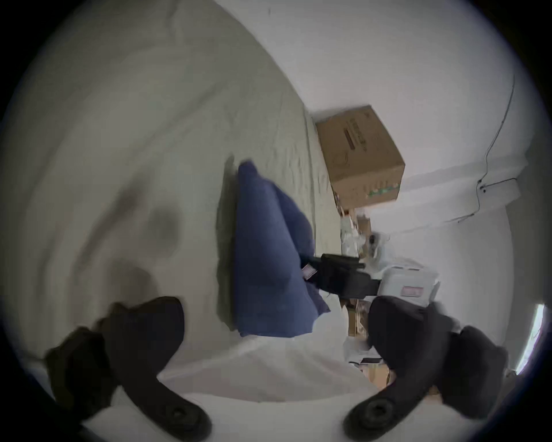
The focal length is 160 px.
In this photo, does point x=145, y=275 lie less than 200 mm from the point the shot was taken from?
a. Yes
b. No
a
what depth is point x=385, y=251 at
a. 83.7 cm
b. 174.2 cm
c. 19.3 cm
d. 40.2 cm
c
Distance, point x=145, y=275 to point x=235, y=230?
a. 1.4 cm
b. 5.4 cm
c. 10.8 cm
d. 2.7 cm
c
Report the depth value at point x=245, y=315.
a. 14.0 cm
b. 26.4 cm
a
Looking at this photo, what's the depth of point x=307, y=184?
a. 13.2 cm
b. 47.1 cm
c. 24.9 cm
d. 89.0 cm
b
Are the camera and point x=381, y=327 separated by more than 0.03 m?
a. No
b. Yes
b
